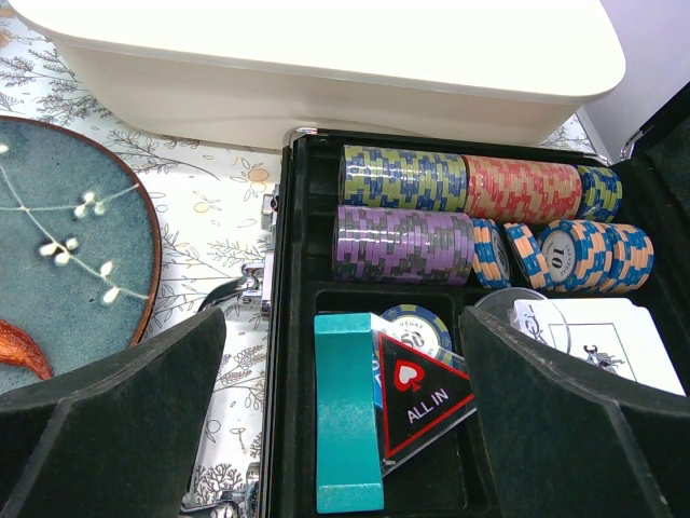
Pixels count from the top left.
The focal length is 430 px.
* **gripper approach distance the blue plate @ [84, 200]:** 9 cm
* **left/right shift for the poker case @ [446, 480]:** 5 cm to the right
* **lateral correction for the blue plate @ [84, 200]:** left
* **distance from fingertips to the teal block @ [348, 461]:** 6 cm
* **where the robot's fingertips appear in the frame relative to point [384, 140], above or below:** below
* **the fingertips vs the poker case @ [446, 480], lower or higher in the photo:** higher
